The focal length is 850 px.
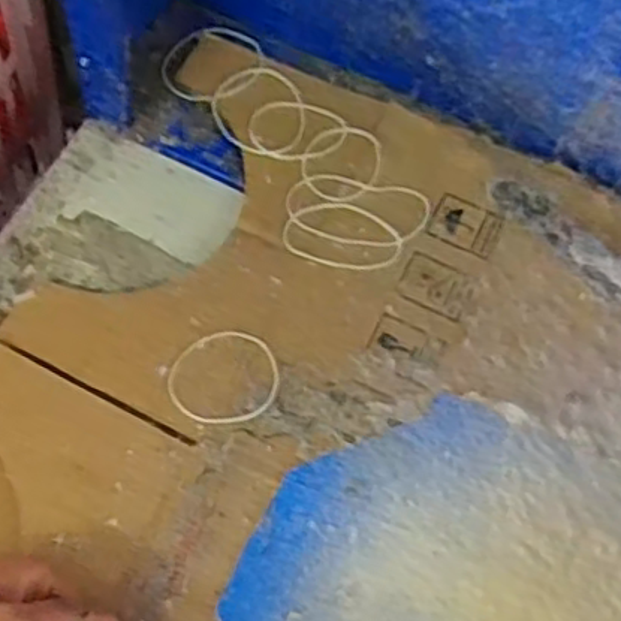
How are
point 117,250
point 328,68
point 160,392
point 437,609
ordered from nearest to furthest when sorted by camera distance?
point 437,609, point 160,392, point 117,250, point 328,68

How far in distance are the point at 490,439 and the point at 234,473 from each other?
134mm

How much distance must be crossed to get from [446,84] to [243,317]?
0.190 metres

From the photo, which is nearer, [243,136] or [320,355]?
[320,355]

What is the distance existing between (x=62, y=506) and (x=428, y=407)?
0.644ft

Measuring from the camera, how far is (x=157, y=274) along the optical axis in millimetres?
481

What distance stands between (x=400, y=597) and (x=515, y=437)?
0.351ft

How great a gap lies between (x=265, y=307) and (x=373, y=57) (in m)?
0.175

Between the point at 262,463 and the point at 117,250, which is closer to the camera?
the point at 262,463

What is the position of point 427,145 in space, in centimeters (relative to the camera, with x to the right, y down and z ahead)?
(6.7, -9.4, 52.4)

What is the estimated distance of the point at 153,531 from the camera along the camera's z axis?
1.326ft

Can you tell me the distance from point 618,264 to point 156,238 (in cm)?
25.9

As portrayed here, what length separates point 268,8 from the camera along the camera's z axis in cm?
54.3

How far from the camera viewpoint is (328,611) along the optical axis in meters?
0.391

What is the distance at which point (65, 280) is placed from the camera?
0.475 meters

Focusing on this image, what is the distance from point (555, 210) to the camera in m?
0.510

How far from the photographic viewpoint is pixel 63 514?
1.315 ft

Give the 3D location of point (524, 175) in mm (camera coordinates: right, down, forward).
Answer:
(122, -75, 520)

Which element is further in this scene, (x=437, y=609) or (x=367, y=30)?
(x=367, y=30)

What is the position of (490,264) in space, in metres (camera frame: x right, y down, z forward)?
(0.099, -0.024, 0.494)

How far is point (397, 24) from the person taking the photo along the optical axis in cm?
51.6

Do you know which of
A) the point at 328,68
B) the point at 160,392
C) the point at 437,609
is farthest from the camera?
the point at 328,68

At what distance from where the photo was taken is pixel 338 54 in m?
0.549
